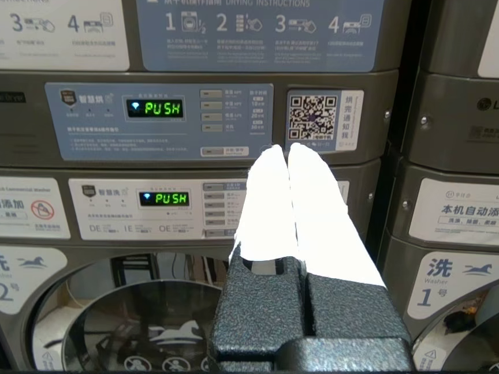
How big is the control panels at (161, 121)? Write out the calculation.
Real size ≈ 28.0 cm
Edge pixels: (53, 121), (270, 122)
Apparent size = √((270 - 53)² + (122 - 121)²) = 217 px
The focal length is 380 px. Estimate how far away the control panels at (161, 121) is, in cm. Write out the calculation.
Distance from the camera = focal length × real size / apparent size = 380 × 28.0 / 217 = 49.0 cm
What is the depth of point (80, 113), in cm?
47.4
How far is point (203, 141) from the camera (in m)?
0.498
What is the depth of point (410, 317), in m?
0.663
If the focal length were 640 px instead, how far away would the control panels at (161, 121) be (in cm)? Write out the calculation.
Distance from the camera = focal length × real size / apparent size = 640 × 28.0 / 217 = 82.6 cm
